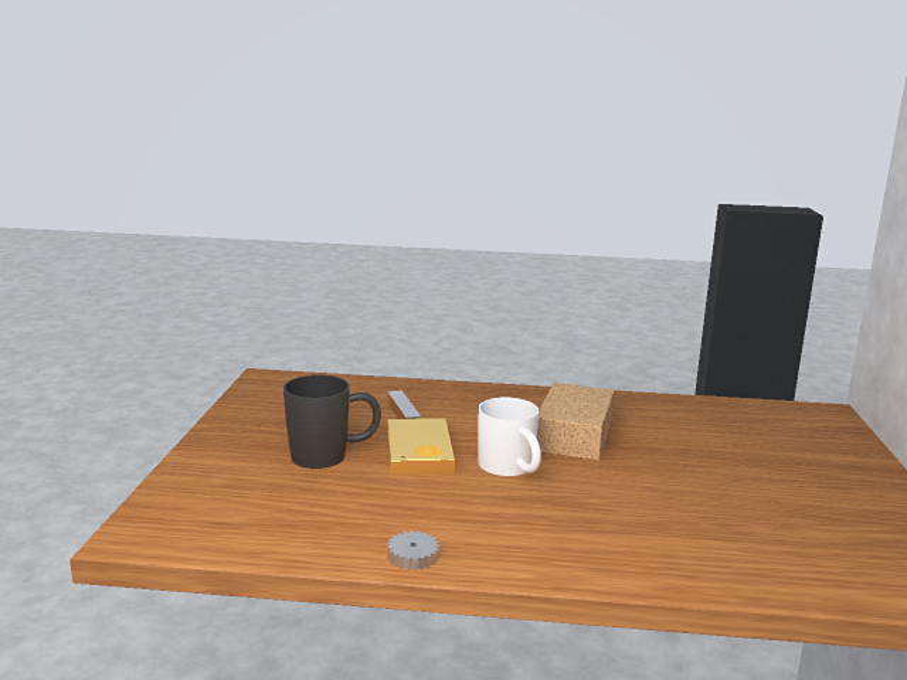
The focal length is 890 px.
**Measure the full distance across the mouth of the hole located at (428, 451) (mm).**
32 millimeters

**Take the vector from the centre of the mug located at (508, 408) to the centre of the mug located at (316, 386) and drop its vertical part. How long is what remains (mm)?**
228 millimeters

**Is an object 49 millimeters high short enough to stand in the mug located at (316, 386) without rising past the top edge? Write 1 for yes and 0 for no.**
1

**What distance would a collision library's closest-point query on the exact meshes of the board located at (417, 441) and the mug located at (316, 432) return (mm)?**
20 millimeters

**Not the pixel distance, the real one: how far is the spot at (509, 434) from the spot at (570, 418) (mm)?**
108 millimeters

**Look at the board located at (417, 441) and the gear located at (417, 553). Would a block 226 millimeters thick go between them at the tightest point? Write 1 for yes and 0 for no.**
0

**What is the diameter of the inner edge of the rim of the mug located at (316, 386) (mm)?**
72 millimeters

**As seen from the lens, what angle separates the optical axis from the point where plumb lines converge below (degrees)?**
72 deg

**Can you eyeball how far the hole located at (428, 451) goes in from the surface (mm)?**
11 millimeters

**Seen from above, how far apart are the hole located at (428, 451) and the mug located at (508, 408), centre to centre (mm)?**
94 millimeters

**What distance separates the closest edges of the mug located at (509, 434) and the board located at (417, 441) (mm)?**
31 millimeters

